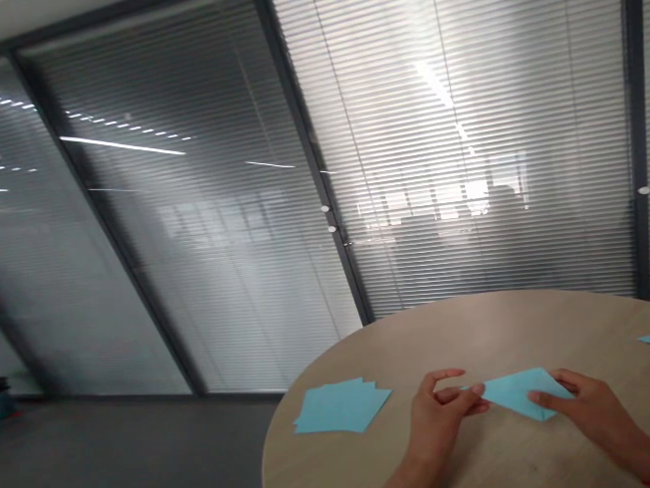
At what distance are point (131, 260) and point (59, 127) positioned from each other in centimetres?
82.0

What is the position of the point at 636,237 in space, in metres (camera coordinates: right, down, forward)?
(1.045, -0.040, 0.824)

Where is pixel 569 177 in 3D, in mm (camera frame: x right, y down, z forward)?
(814, -315, 906)

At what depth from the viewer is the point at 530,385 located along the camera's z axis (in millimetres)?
311

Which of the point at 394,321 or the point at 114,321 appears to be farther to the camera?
the point at 114,321

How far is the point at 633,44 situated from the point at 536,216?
2.224ft

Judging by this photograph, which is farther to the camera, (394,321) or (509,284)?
(509,284)

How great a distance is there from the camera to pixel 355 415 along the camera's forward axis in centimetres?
48.6

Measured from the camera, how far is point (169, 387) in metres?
2.342

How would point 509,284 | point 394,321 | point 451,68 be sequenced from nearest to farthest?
point 394,321 < point 451,68 < point 509,284

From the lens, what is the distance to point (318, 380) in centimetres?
65.2

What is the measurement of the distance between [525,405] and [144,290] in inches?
82.49

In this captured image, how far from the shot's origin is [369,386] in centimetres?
56.2

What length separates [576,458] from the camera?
0.901ft

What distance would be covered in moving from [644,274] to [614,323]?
61.9cm

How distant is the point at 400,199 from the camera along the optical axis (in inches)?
46.00

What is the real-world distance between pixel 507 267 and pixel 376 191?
67.4 centimetres

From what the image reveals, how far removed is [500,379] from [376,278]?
3.451 feet

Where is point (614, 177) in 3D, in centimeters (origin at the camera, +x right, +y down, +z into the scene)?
(92.5, -30.8, 82.0)

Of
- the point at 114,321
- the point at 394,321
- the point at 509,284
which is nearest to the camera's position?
the point at 394,321

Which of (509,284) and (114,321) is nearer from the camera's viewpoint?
(509,284)

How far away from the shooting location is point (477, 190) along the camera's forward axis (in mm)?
1034

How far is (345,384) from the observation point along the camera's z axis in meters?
0.596
